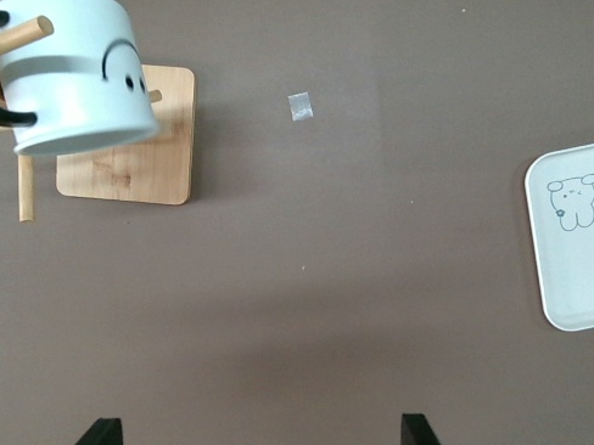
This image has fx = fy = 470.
Q1. Give the depth of pixel [295, 102] relative to the camera.
A1. about 56.3 cm

Q2. How far does pixel [281, 249] sit from pixel [149, 190]?
A2. about 17.4 cm

Q3. Say whether pixel [281, 249] is located less than 100 cm from the camera that shot this. (Y/N)
A3. Y

Q4. At what distance from the camera does pixel [511, 254] appear?
A4. about 56.8 cm

Q5. What's the depth to pixel [149, 190]?
A5. about 56.4 cm

Q6. What's the camera's distance to pixel [117, 83]?
A6. about 30.1 cm

Q7. How much distance separates the camera from pixel [83, 418]?
A7. about 58.8 cm

Q8. Estimate, in the real 3D scene, the distance from pixel [511, 254] to pixel [83, 418].
A8. about 57.6 cm

